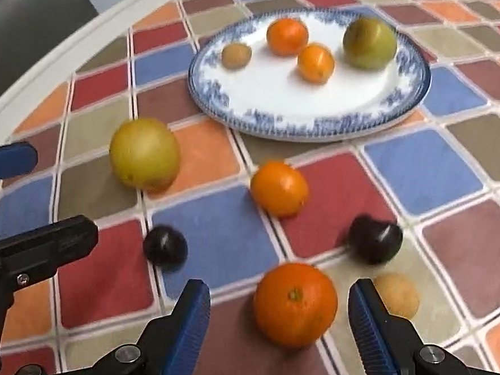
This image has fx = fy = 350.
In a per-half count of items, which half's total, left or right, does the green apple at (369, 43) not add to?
left
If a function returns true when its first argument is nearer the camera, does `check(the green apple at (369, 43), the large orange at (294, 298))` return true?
no
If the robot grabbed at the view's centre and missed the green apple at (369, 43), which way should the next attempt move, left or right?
right
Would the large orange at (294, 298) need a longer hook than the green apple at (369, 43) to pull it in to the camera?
no
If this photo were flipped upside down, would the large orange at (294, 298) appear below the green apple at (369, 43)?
no
